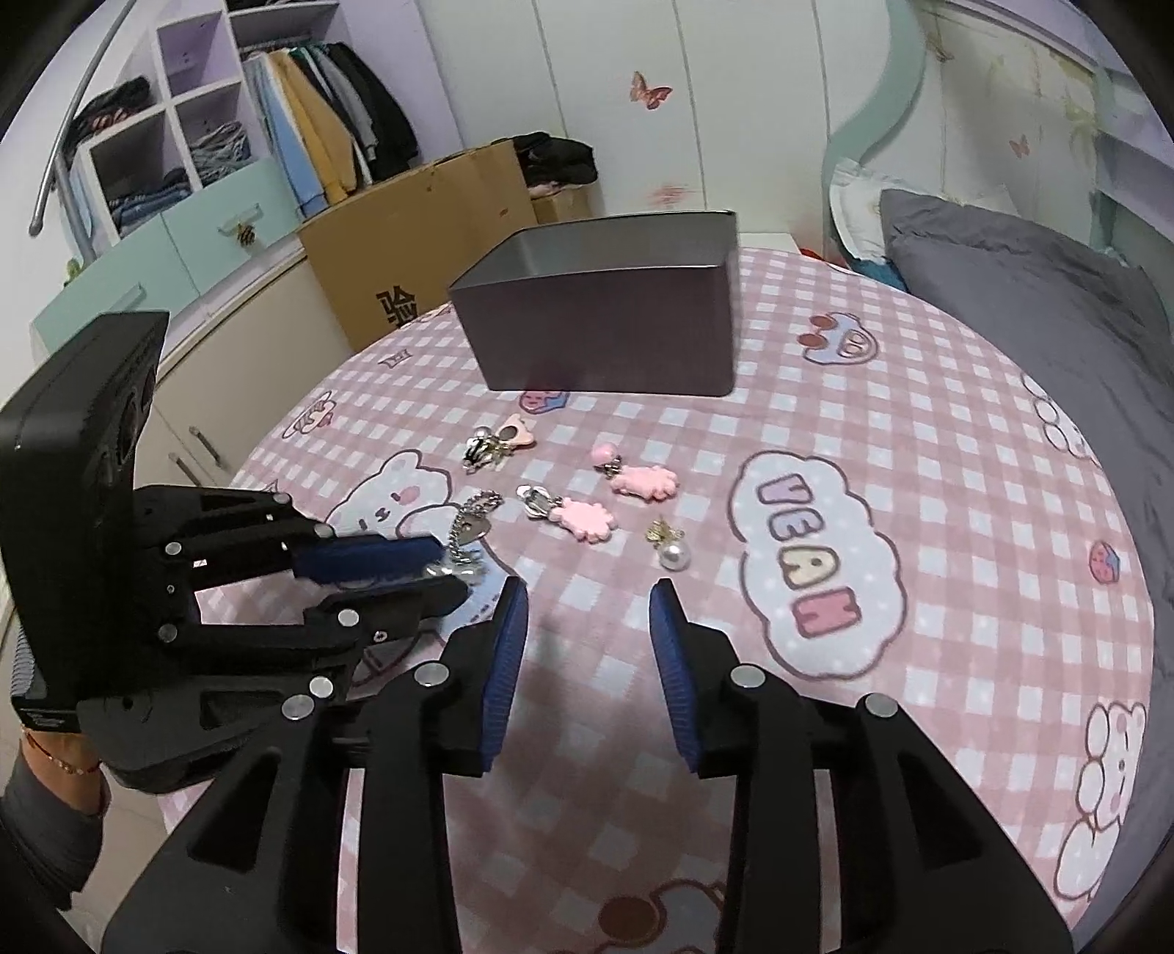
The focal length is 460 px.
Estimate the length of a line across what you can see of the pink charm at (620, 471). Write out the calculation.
Physical span ≈ 3.8 cm
Edge pixels: (590, 457), (673, 495)
Span in the image = √((673 - 590)² + (495 - 457)²) = 91 px
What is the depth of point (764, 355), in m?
0.225
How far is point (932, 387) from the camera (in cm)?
18.2
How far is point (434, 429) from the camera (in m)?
0.242
